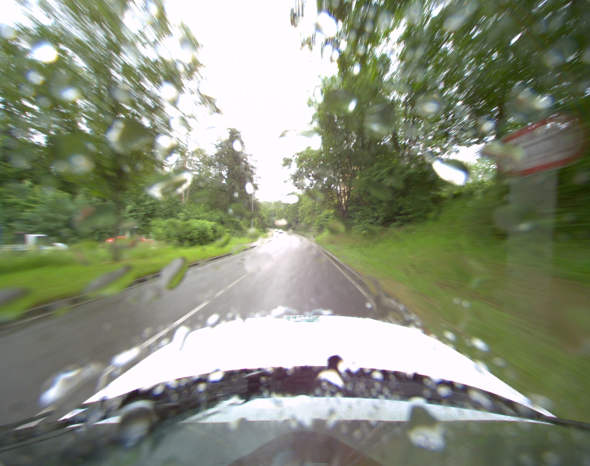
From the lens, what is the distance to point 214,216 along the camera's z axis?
1466 inches

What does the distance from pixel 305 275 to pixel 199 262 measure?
627 cm

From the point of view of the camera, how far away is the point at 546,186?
6.98 m

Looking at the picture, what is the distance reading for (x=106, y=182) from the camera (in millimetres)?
10072

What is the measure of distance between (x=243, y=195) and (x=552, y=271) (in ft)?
139

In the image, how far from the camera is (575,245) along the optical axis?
18.6ft

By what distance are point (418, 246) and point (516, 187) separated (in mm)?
4383

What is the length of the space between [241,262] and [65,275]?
621 cm

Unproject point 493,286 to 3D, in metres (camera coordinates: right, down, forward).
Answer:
(4.71, 1.31, 5.36)

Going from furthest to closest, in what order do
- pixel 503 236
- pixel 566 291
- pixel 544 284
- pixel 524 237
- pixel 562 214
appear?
1. pixel 503 236
2. pixel 524 237
3. pixel 562 214
4. pixel 544 284
5. pixel 566 291

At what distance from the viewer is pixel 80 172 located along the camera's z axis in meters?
9.74

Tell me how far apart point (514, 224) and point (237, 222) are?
4149cm

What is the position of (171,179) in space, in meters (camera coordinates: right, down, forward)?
(-5.91, -2.37, 10.20)

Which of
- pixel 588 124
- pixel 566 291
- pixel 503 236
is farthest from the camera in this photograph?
pixel 503 236

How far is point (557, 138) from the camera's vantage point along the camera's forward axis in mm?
2579

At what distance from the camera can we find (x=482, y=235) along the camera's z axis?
8658 mm

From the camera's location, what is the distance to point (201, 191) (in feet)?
171

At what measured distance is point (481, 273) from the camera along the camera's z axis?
21.0ft

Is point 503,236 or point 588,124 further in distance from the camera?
point 503,236

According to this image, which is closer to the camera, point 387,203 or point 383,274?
point 383,274

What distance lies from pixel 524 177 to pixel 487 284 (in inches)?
141

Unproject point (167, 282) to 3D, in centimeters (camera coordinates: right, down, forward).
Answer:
(-414, 159, 696)

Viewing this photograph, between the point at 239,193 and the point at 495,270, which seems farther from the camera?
the point at 239,193
